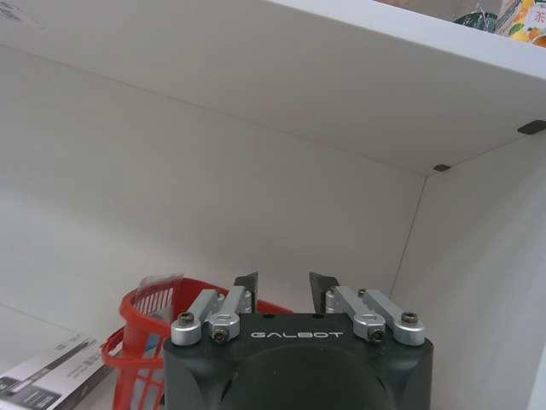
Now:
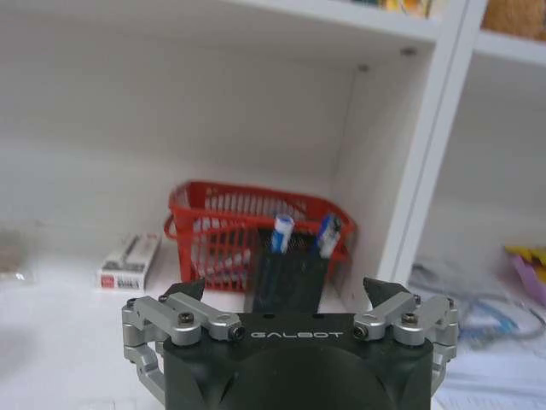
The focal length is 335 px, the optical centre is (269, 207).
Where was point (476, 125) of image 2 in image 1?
out of view
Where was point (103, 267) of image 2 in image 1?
out of view
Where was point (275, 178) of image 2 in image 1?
[301, 297]
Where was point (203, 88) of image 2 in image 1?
[230, 165]
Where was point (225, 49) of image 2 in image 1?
[266, 124]
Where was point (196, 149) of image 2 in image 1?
[204, 238]
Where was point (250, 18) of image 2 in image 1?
[297, 49]
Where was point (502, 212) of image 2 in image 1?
out of view
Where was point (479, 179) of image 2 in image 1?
out of view
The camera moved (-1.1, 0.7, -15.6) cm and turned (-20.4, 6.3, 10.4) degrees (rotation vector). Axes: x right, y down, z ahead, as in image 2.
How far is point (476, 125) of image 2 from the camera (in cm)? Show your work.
Same point in image 1: out of view, so can't triangulate
Estimated depth: about 58.3 cm
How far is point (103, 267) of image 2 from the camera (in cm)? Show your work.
Same point in image 1: out of view, so can't triangulate
Estimated depth: about 41.9 cm
